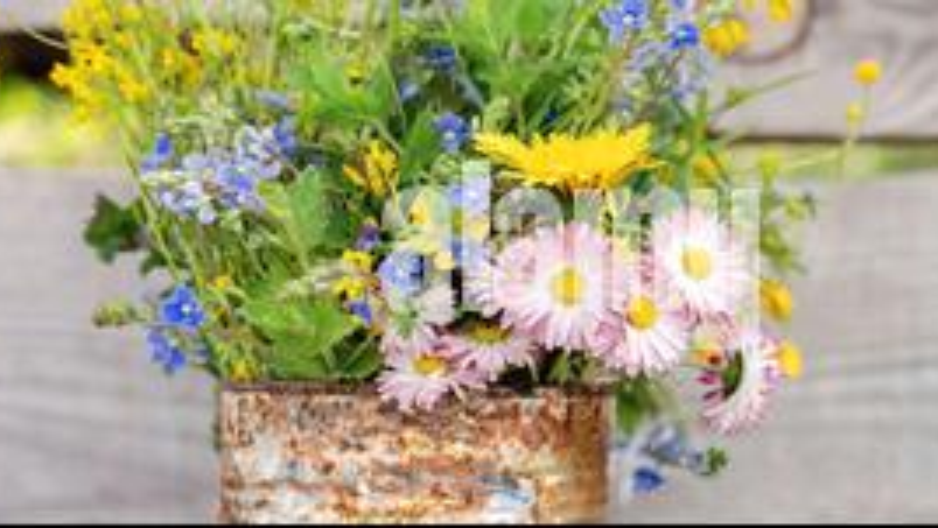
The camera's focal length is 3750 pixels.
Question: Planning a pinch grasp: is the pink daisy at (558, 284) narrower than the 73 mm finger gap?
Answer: yep

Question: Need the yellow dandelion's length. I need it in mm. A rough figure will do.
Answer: Best guess, 38 mm.

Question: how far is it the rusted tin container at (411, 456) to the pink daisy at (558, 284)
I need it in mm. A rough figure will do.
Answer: I'd say 54 mm.

